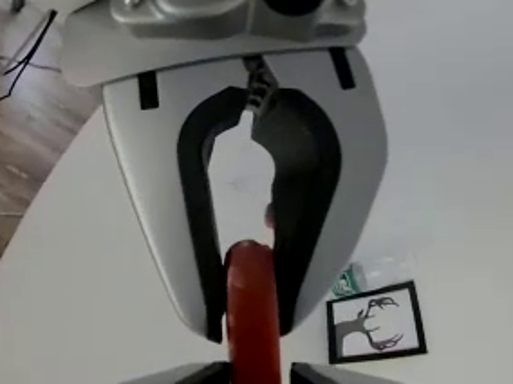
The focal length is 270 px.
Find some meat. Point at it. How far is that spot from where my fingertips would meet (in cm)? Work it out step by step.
Where the fingertips would meet: pixel (246, 358), depth ≈ 10.7 cm
Meat: pixel (251, 318), depth ≈ 8.4 cm
Forward = object depth - fingertip depth = 8.4 - 10.7 = -2.3 cm
Right of the fingertips ≈ 0.3 cm
Down from the fingertips ≈ -2.5 cm
Straight-line distance = √(forward² + right² + down²) = √((-2.3)² + 0.3² + (-2.5)²) = 3.4 cm
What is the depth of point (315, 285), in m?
0.11
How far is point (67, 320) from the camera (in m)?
0.73
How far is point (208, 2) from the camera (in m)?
0.08
